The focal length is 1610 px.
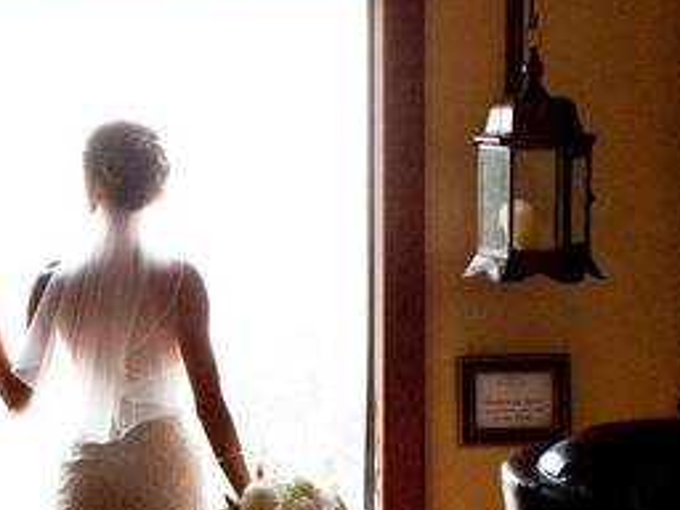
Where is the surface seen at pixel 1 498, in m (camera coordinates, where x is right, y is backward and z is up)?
(-1.47, -6.87, -1.06)

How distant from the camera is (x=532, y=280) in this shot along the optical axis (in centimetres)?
394

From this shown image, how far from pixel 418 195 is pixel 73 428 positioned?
989mm

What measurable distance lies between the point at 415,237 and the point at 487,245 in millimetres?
233

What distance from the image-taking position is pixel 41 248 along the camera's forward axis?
6725 millimetres

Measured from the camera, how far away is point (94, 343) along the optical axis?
11.8ft

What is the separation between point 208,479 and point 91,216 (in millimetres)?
678

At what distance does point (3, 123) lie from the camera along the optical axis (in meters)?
6.63

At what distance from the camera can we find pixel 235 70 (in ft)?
21.9

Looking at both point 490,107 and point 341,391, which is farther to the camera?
point 341,391

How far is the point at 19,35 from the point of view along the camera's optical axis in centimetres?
646

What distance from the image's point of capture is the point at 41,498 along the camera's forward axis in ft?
12.0

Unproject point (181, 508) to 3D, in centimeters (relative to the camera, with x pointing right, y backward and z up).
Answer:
(-35, -354, -56)

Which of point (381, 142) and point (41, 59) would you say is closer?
point (381, 142)

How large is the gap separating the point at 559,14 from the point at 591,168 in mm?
405

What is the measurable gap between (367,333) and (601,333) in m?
0.56

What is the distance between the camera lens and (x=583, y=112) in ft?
13.0

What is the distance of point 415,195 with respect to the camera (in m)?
3.87

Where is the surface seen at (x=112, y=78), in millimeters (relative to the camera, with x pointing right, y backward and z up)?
(-931, -6599, 724)

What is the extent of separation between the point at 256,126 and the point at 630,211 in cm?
296
